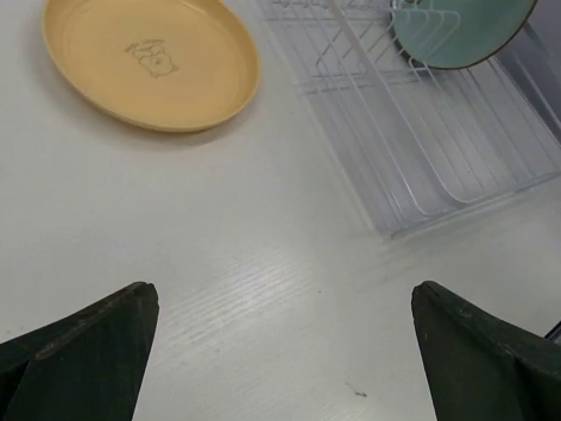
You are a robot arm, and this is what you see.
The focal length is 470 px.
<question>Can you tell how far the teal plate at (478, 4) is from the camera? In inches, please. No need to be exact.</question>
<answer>roughly 23 inches</answer>
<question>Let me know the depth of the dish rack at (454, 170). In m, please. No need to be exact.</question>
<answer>roughly 0.57 metres</answer>
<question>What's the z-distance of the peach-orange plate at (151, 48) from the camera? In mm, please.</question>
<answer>roughly 469 millimetres</answer>
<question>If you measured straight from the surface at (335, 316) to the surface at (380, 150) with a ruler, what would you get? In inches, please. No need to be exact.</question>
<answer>roughly 9 inches</answer>
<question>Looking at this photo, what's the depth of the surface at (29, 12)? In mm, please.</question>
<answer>roughly 437 millimetres</answer>
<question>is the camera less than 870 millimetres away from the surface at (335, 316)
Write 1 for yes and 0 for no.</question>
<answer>1</answer>
